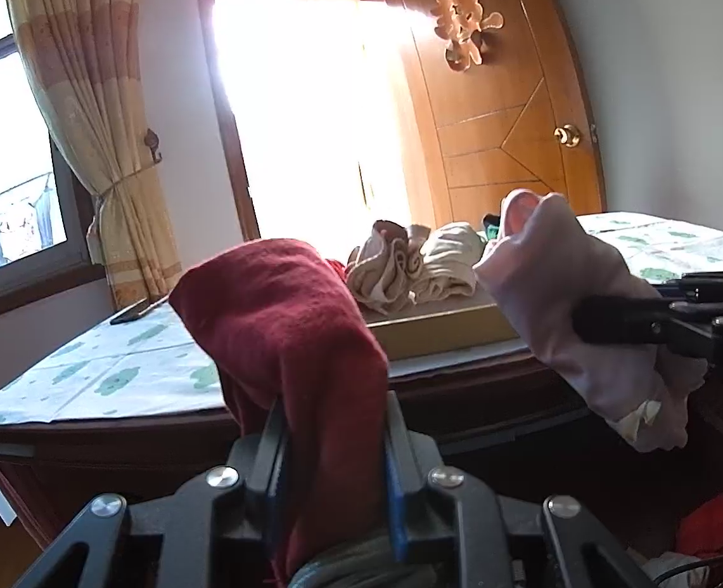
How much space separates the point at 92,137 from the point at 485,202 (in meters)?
1.412

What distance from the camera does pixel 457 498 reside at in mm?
71

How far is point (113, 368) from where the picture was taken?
0.382 meters

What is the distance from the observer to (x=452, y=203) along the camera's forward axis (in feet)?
5.201

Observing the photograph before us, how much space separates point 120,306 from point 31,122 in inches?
42.94

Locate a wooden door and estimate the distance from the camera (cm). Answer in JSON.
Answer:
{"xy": [505, 113], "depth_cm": 116.0}

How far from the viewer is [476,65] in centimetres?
118.4

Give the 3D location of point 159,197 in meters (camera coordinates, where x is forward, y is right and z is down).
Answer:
(1.164, -0.676, -0.334)

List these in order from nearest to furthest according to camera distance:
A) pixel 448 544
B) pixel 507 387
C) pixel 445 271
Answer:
pixel 448 544
pixel 507 387
pixel 445 271

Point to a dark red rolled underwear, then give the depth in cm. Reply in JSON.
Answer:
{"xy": [282, 330], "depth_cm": 10.3}

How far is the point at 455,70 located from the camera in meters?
1.285

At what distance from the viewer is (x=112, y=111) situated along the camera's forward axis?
0.988 meters

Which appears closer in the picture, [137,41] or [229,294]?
[229,294]

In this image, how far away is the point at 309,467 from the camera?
0.313 feet

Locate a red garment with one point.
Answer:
(708, 533)

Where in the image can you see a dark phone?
(137, 309)

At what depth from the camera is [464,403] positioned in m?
0.251

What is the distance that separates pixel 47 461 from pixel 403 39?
1.884 metres

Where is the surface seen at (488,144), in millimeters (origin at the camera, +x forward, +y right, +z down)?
(1289, 465, -543)

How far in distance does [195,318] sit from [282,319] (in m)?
0.031

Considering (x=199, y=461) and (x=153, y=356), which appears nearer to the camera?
(x=199, y=461)
